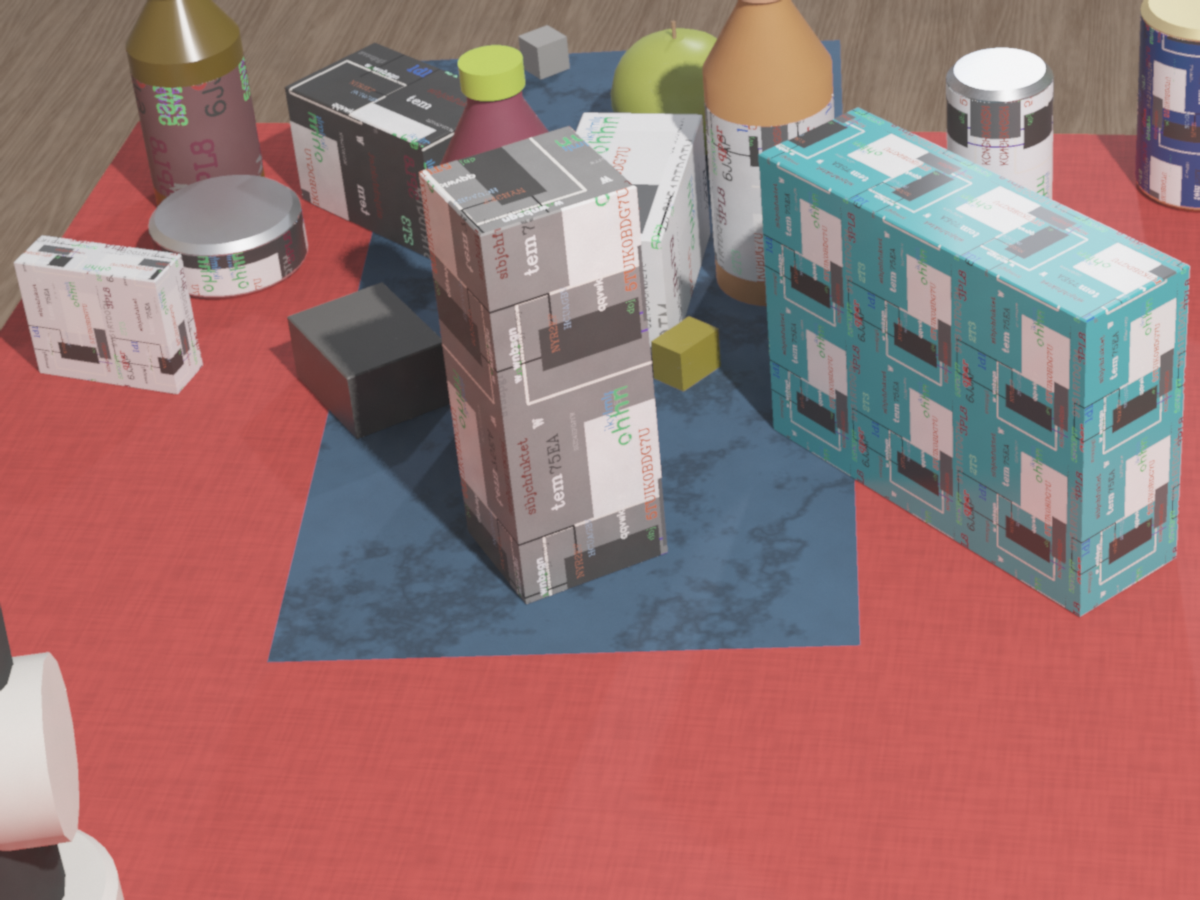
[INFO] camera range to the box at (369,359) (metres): 1.37
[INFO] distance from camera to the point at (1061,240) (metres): 1.18
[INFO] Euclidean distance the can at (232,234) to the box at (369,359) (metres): 0.16
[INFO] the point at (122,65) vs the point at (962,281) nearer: point at (962,281)
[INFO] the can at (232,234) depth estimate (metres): 1.50
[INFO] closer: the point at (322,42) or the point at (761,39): point at (761,39)
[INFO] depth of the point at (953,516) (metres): 1.27
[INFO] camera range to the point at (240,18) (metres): 3.46
